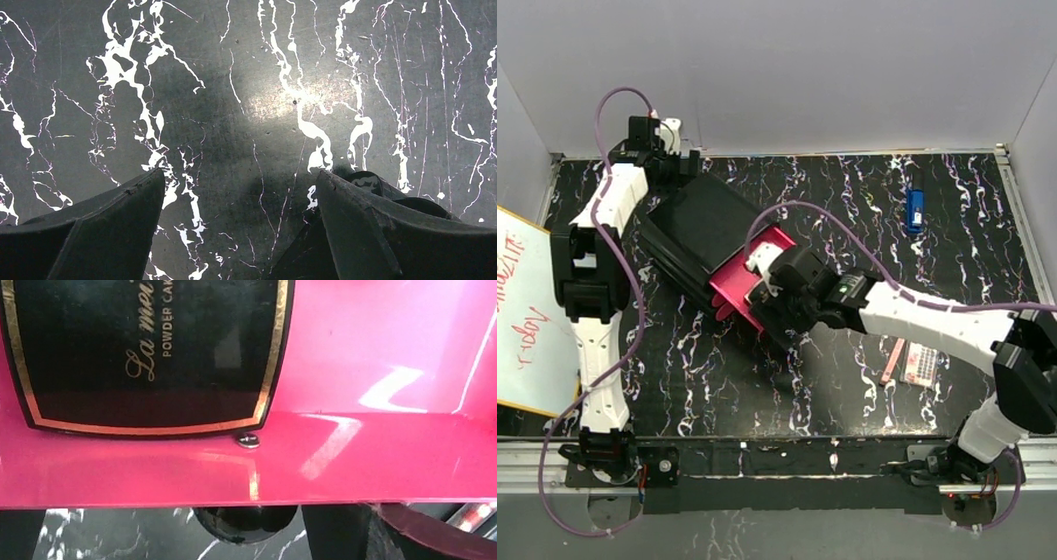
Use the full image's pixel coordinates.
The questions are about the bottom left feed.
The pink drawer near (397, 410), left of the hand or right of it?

right

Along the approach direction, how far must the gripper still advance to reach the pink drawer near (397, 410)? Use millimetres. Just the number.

6

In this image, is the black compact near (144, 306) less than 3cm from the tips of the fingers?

No

